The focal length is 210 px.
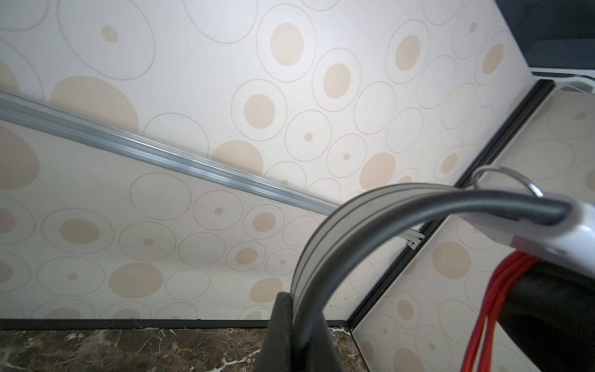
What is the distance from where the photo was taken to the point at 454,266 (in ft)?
2.065

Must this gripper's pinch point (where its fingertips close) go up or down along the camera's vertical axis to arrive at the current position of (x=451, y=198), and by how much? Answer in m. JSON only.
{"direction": "up", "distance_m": 0.047}

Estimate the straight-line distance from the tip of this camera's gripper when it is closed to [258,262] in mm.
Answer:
515

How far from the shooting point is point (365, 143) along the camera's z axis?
0.492 meters

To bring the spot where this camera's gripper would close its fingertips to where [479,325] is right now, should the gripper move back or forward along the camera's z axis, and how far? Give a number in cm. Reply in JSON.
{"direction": "forward", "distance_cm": 3.3}

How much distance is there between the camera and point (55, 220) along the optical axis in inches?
14.65

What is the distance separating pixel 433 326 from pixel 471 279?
176 mm

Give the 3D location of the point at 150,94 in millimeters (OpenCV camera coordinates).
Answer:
(-228, -135, 329)

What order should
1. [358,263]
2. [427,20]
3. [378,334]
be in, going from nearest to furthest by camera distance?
[358,263] < [427,20] < [378,334]

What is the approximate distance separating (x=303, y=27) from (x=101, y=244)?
0.544 meters

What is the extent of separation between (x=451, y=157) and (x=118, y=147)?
78.0 cm

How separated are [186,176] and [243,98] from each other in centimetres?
17.8

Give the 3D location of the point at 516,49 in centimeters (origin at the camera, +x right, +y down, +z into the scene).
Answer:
(52.7, -30.3, 49.4)

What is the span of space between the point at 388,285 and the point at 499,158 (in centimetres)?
51.7

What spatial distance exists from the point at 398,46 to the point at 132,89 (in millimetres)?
477

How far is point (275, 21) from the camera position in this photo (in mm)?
333

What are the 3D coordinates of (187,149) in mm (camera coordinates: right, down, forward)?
(-198, -62, 383)

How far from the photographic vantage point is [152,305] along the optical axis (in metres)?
0.525

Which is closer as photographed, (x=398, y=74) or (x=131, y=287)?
(x=398, y=74)

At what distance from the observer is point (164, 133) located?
0.360m

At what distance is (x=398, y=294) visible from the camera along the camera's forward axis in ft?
2.435

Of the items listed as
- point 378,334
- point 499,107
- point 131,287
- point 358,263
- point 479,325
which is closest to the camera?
point 358,263

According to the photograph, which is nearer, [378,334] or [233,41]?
[233,41]

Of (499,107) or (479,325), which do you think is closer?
(479,325)

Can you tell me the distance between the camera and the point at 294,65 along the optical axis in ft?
1.213

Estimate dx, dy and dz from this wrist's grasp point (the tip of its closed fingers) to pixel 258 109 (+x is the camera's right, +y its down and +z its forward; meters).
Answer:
(-0.068, -0.183, 0.292)

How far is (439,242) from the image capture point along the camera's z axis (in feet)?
2.236
